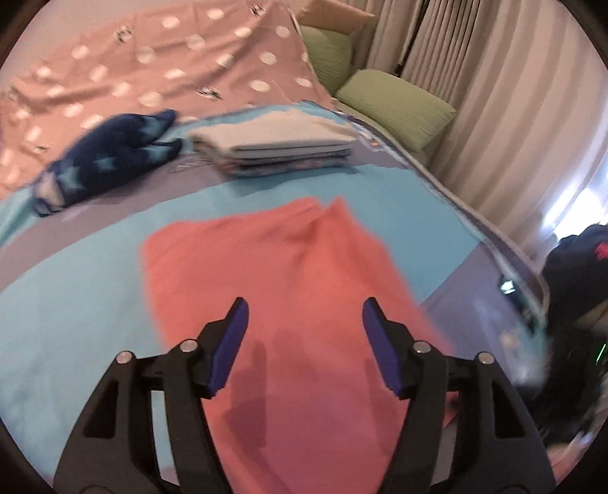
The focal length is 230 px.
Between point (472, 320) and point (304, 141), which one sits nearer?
point (472, 320)

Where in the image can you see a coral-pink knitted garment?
[288, 288]

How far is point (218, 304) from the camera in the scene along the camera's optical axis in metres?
0.168

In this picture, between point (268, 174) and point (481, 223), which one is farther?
point (481, 223)

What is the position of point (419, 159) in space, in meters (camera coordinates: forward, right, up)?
(0.884, 0.501, 0.353)

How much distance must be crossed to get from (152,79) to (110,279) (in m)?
0.779

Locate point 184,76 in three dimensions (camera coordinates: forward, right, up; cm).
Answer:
(58.6, -41.8, 57.4)

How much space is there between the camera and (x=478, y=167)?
855mm

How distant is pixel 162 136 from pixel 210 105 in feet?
1.195

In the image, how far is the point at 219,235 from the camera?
0.197 m

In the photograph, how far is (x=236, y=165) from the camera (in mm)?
276

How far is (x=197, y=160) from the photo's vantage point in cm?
31.9

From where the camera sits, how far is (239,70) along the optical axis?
69.2 cm

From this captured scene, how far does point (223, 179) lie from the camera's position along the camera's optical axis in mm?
288

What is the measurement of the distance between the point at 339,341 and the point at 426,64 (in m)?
1.260

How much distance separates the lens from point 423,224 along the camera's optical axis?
13.44 inches

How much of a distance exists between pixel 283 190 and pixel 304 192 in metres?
0.027

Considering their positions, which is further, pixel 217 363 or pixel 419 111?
pixel 419 111
